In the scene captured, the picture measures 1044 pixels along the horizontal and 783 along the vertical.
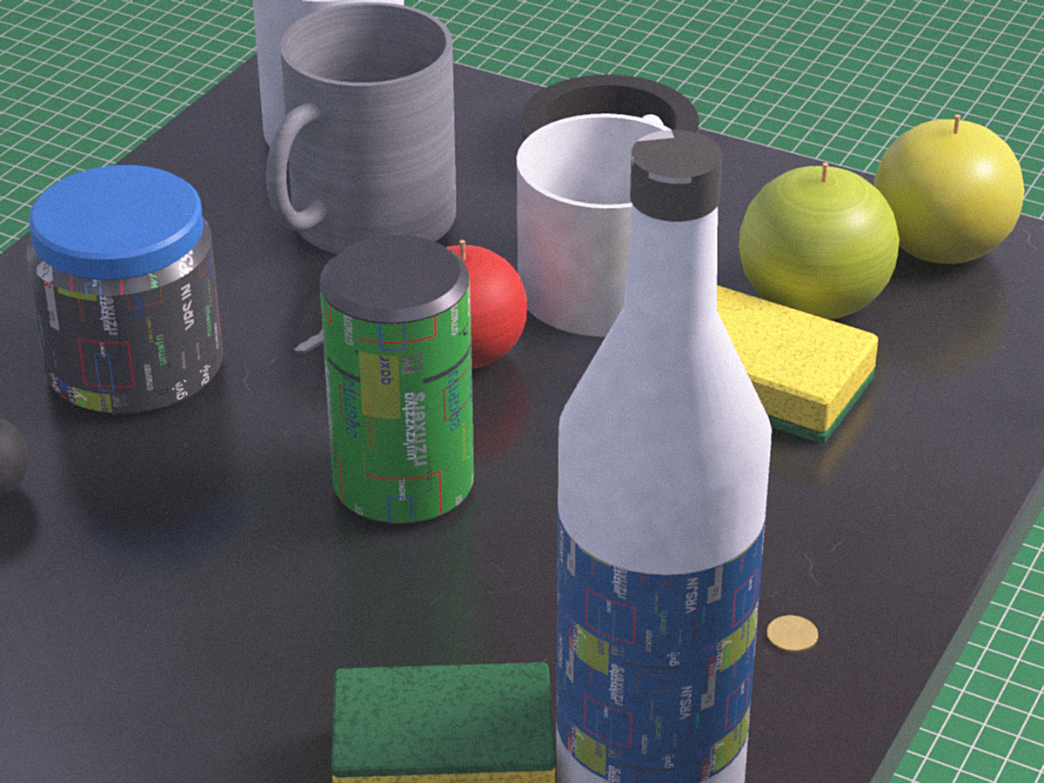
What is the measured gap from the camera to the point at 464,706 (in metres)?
0.947

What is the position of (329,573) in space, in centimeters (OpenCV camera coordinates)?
(-8.7, 8.2, 106.2)

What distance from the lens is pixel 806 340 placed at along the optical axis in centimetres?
115.8

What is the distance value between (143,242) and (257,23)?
250 millimetres

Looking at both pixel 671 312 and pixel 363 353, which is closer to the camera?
pixel 671 312

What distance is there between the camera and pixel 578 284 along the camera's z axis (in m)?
1.190

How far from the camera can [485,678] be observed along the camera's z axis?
0.960m

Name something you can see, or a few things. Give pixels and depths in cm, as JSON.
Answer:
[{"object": "mug", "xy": [365, 130], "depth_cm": 121.6}, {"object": "coin", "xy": [792, 634], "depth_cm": 102.7}]

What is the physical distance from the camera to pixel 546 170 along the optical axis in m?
1.234

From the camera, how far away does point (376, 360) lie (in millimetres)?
1027

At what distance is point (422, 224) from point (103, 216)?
0.203m

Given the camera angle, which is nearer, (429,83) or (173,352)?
(173,352)

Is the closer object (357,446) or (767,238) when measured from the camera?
(357,446)

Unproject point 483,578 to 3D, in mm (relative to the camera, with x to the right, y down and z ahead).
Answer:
(-17, 84, 1059)

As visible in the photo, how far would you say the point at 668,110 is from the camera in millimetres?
1348

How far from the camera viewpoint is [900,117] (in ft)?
9.780

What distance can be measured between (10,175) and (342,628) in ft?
6.427

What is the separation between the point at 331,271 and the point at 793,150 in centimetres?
194.4
